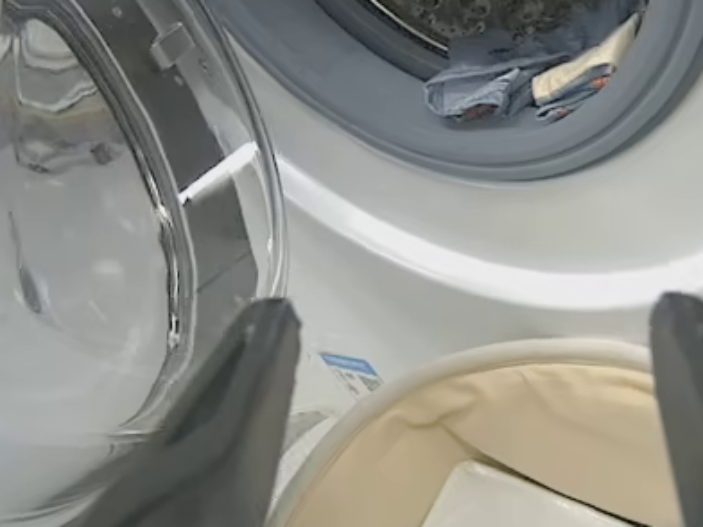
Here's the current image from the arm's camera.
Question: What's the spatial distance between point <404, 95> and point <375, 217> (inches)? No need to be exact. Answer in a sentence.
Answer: The real-world distance between point <404, 95> and point <375, 217> is approximately 4 inches.

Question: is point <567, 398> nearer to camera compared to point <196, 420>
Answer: No.

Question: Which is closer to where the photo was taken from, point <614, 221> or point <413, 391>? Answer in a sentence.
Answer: Between point <614, 221> and point <413, 391>, the one more in the foreground is point <614, 221>.

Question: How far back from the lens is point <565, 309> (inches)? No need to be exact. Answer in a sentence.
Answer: The camera sees point <565, 309> at a depth of 20 inches.

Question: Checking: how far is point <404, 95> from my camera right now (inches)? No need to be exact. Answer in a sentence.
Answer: The estimated depth of point <404, 95> from the camera is 21 inches.

